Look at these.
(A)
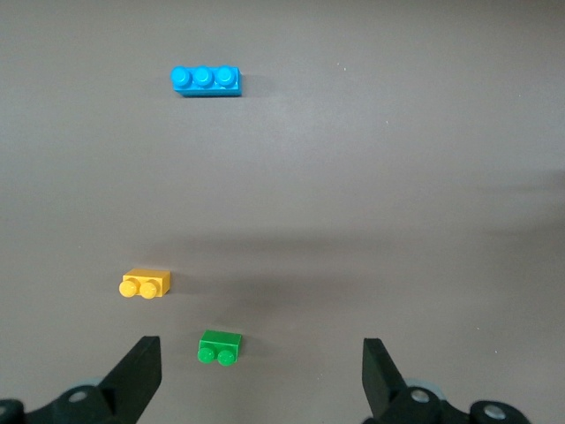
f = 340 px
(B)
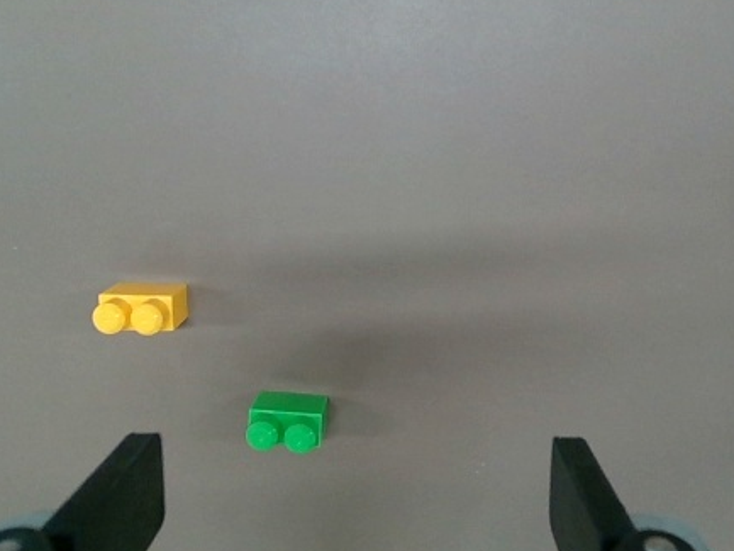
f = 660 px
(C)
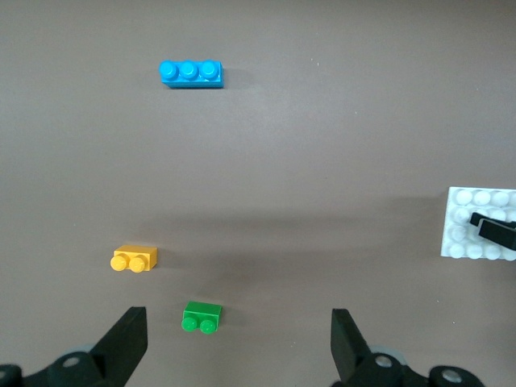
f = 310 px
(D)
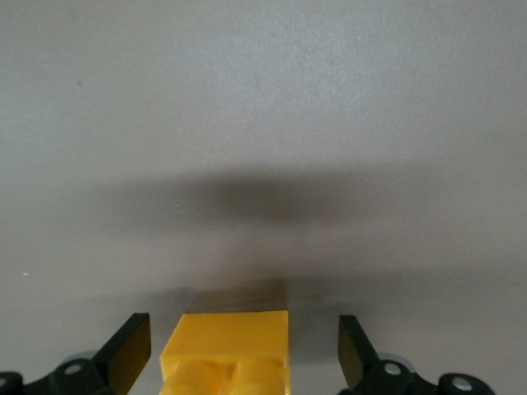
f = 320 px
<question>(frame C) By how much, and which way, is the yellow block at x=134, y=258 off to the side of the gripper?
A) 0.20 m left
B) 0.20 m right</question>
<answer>A) 0.20 m left</answer>
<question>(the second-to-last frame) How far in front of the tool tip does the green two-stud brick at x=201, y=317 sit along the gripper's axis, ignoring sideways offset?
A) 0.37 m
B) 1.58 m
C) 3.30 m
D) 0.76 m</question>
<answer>A) 0.37 m</answer>
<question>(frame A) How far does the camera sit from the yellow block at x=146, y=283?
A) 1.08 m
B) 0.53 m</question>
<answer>B) 0.53 m</answer>
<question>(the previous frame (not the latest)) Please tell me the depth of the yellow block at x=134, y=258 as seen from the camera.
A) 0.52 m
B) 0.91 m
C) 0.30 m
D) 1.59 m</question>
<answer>A) 0.52 m</answer>
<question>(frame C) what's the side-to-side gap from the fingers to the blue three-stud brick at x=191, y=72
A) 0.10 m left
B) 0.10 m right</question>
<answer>A) 0.10 m left</answer>
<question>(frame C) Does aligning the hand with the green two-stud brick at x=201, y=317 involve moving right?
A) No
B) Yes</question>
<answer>A) No</answer>
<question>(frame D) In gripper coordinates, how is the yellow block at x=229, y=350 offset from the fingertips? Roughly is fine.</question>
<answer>0.01 m left / 0.01 m down / 0.01 m back</answer>
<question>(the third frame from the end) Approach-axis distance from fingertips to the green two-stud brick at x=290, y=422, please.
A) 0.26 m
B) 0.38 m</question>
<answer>B) 0.38 m</answer>
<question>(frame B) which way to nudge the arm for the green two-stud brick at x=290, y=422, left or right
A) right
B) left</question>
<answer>B) left</answer>
